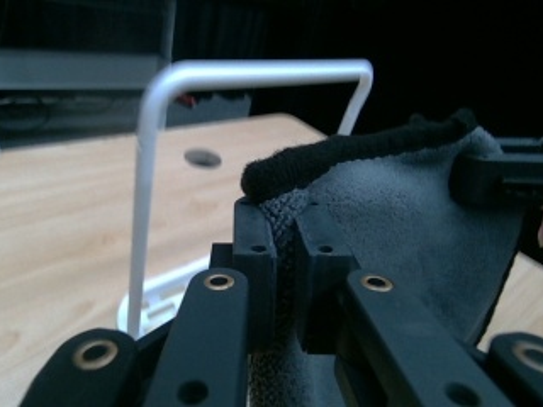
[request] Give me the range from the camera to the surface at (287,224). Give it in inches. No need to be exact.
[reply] The depth is 4 inches.
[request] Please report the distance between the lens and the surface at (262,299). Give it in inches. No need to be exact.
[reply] It's about 3 inches away.
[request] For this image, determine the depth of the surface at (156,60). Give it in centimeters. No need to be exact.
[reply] It's 165 centimeters away.
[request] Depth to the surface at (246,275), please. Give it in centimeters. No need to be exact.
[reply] About 8 centimeters from the camera.
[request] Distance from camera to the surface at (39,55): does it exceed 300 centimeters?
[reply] no
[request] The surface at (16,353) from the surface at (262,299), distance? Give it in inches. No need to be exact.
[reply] Approximately 9 inches.
